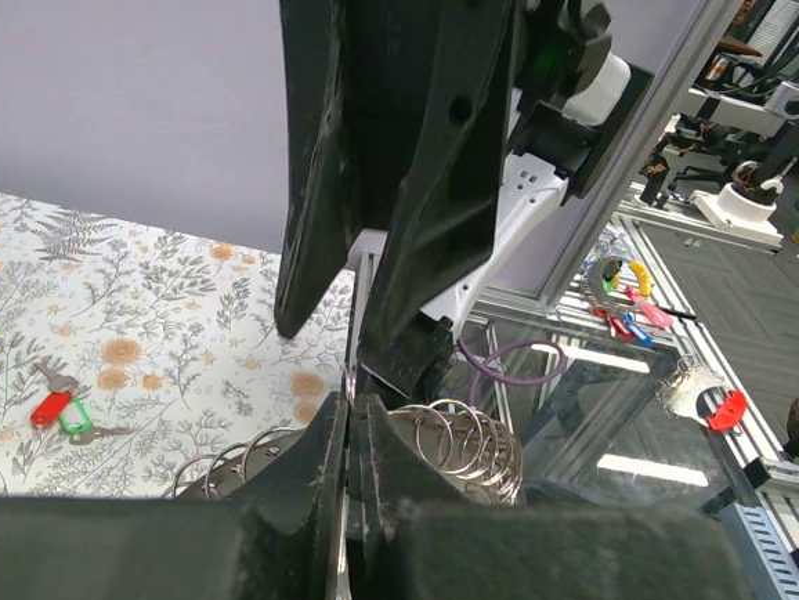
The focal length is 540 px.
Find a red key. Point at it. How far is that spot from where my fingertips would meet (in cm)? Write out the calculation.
Where the fingertips would meet: pixel (346, 406), depth ≈ 14.9 cm
Red key: pixel (54, 404), depth ≈ 50.5 cm
Ahead = object depth - fingertip depth = 50.5 - 14.9 = 35.6 cm
Right of the fingertips ≈ -28.6 cm
Down from the fingertips ≈ 4.3 cm
Total distance = √(ahead² + right² + down²) = √(35.6² + (-28.6)² + 4.3²) = 45.9 cm
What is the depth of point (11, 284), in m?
0.613
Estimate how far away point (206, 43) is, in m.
0.644
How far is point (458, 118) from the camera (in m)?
0.166
